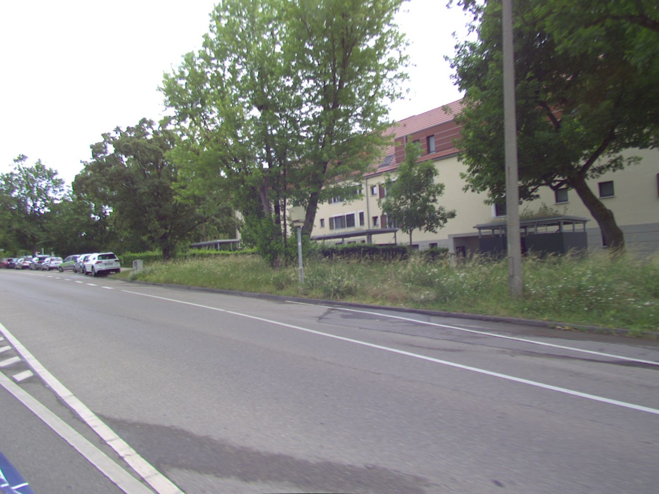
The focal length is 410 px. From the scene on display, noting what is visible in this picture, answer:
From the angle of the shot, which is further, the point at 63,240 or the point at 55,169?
the point at 63,240

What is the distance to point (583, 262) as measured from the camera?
12.1 m

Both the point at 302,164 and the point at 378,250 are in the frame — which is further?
the point at 378,250

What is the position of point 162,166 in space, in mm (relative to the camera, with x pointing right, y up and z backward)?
(-12146, 5670, -29406)

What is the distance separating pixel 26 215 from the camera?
2326 inches

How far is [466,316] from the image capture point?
9258 millimetres

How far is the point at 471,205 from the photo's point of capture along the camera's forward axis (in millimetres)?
30758

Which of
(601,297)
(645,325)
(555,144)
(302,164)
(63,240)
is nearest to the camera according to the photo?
(645,325)

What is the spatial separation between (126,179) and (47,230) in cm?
4098

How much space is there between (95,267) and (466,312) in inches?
1106

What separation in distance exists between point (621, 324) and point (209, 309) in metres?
9.19

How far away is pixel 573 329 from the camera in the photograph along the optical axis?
25.6 ft

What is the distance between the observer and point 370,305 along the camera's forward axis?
1091cm

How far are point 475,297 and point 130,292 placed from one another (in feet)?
45.6

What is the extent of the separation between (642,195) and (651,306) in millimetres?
19455

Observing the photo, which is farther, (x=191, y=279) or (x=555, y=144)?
(x=191, y=279)

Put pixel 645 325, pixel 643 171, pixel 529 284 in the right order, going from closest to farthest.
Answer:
pixel 645 325 < pixel 529 284 < pixel 643 171

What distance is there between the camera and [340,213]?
4406cm

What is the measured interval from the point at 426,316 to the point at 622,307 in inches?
147

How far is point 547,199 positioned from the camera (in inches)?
1056

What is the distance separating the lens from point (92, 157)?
1022 inches

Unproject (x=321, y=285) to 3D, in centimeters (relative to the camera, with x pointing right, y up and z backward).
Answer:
(-26, -118, -1319)

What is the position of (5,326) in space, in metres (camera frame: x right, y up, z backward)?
(-7.12, -1.69, -8.76)
